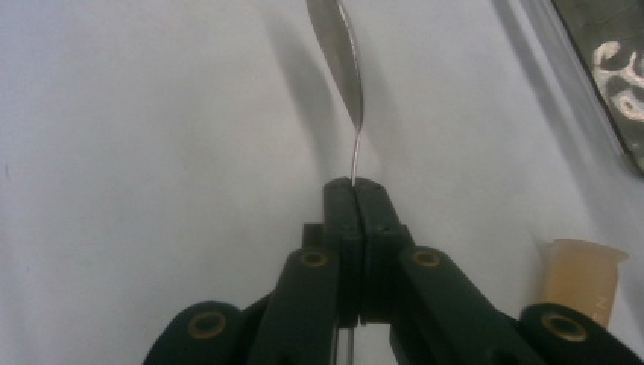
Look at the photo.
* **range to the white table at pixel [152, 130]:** 120 millimetres
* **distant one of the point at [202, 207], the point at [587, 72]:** the point at [587, 72]
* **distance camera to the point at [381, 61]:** 133 millimetres
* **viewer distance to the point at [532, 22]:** 143 millimetres
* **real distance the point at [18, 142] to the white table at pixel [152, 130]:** 45 millimetres
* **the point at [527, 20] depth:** 143 millimetres
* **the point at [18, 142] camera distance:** 115 millimetres
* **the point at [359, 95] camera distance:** 125 millimetres
